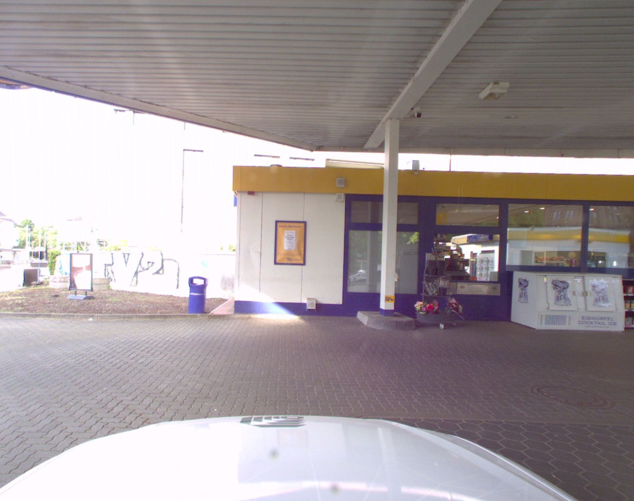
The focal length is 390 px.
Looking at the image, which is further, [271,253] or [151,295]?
[151,295]

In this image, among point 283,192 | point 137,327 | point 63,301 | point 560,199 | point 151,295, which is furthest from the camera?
point 151,295

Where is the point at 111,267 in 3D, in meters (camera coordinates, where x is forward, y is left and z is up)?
(17.71, 10.03, -0.80)

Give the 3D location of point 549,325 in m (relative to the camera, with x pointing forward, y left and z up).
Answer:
(8.93, -4.85, -1.60)

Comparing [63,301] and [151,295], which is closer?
[63,301]

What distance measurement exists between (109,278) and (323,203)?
1324cm

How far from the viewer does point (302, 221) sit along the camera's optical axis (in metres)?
9.40

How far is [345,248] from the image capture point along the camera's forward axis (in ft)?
31.3

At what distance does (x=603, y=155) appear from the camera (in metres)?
11.8

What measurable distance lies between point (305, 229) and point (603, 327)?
666 cm

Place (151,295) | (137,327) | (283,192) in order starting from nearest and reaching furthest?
(137,327) → (283,192) → (151,295)

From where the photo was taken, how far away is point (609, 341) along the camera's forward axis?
26.2 feet

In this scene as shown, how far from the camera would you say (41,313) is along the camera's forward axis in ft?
29.6

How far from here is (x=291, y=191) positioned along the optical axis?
9.31 meters

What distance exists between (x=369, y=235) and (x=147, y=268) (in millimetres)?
10884

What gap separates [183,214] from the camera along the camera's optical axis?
38665mm

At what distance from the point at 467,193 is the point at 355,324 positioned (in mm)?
4149

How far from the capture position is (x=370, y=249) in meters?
9.64

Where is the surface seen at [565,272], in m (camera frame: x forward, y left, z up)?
(9.20, -5.29, -0.50)

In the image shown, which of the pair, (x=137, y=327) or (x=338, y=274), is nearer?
(x=137, y=327)

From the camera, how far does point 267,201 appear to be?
9.32 m

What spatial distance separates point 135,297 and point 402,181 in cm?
1036

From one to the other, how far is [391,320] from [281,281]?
2.74m
